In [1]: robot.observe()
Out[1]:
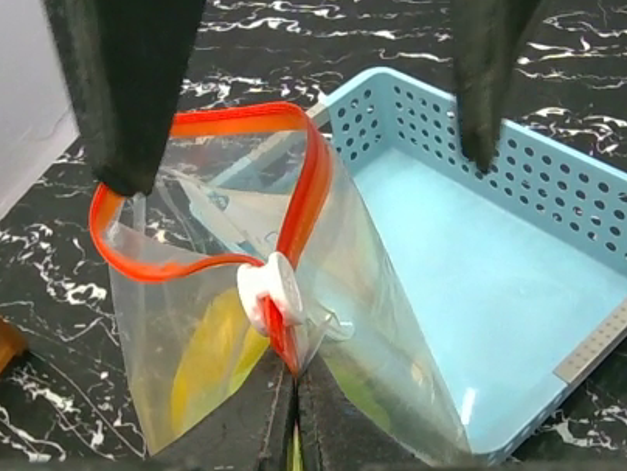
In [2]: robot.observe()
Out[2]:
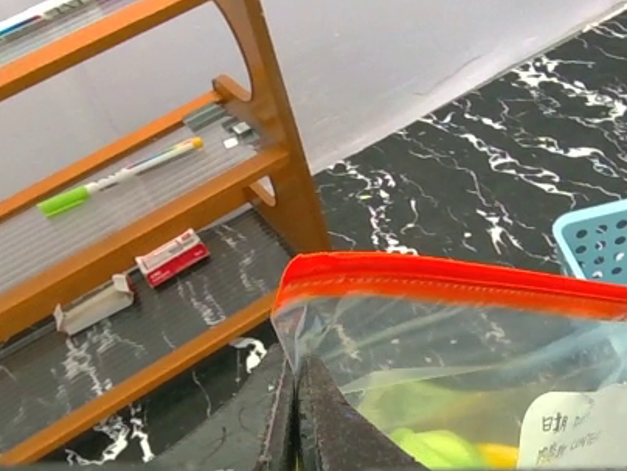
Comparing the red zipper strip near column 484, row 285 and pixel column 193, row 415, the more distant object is pixel column 193, row 415.
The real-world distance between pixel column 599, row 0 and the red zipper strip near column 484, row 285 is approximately 79.5 cm.
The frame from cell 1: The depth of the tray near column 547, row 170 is 44.0 cm.
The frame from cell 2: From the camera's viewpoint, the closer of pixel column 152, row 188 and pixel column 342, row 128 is pixel column 152, row 188.
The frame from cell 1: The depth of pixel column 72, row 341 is 51.6 cm.
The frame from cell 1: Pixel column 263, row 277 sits 12.5 cm from the camera.
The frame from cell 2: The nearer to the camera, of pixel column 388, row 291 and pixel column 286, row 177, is pixel column 388, row 291.
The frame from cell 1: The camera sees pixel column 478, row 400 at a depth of 39.7 cm.
